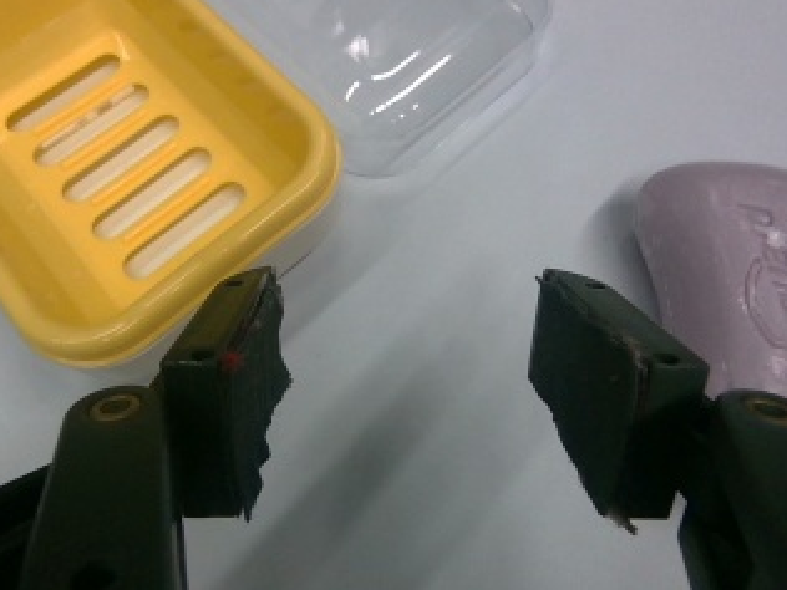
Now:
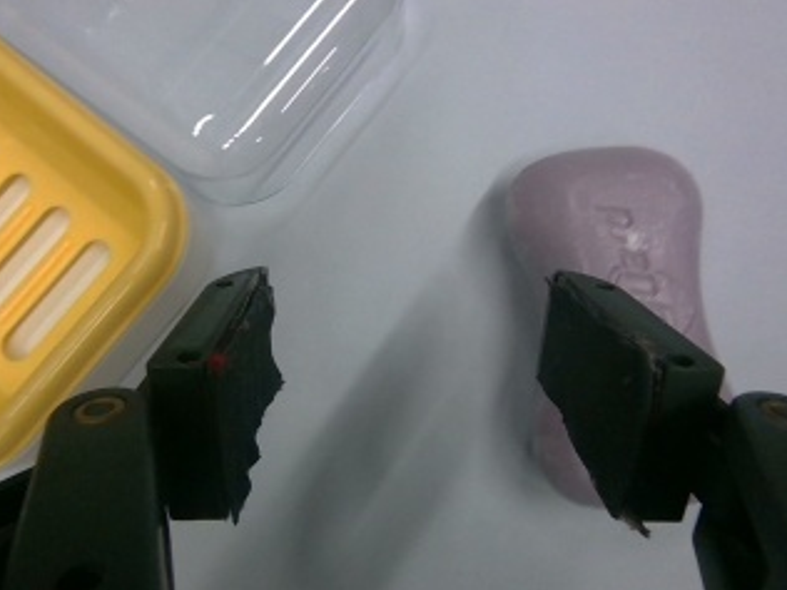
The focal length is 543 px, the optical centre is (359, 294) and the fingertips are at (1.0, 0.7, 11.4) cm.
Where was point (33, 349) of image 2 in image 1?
[150, 273]
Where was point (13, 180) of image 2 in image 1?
[162, 120]
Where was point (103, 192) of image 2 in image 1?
[249, 139]
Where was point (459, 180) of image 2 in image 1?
[580, 186]
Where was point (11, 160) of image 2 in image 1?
[163, 103]
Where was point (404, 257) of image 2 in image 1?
[523, 248]
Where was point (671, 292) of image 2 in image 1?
out of view
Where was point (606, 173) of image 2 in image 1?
[747, 176]
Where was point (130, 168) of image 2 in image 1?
[296, 109]
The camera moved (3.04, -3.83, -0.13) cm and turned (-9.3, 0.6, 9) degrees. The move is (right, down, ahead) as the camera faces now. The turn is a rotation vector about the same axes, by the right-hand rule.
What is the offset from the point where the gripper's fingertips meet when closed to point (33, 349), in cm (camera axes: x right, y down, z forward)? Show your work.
Match in image 1: (150, 273)
Lens distortion: small
With the camera's turn undone = (150, 273) rotated by (9.3, -0.6, -9) degrees = (133, 218)
Parallax in y = 218 - 349 = -131 px
Pixels from centre = 218 - 294 = -76 px
Depth = (focal length * move down - pixels from centre * move ahead) / parallax = (543 * (-3.83) - (-76) * (-0.13)) / (-131) = (-2079.69 - 9.88) / (-131) = -2089.57 / (-131) = 16.0 cm
Right of the camera = (x - centre x) * depth / focal length = (33 - 359) * 16.0 / 543 = -9.6 cm
Down from the camera = (y - centre y) * depth / focal length = (349 - 294) * 16.0 / 543 = 1.6 cm
Offset = (right, down, depth) - fingertips = (-9.6, 1.6, 16.0) - (1.0, 0.7, 11.4) = (-10.6, 0.9, 4.6) cm
Is that point where the fingertips would close? no
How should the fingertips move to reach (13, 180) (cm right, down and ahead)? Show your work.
Match in image 1: (162, 120)
Lens distortion: small
With the camera's turn undone = (162, 120) rotated by (9.3, -0.6, -9) degrees = (109, 53)
Parallax in y = 53 - 180 = -127 px
Pixels from centre = 53 - 294 = -241 px
Depth = (focal length * move down - pixels from centre * move ahead) / parallax = (543 * (-3.83) - (-241) * (-0.13)) / (-127) = (-2079.69 - 31.33) / (-127) = -2111.02 / (-127) = 16.6 cm
Right of the camera = (x - centre x) * depth / focal length = (13 - 359) * 16.6 / 543 = -10.6 cm
Down from the camera = (y - centre y) * depth / focal length = (180 - 294) * 16.6 / 543 = -3.5 cm
Offset = (right, down, depth) - fingertips = (-10.6, -3.5, 16.6) - (1.0, 0.7, 11.4) = (-11.6, -4.2, 5.2) cm
Is that point where the fingertips would close? no
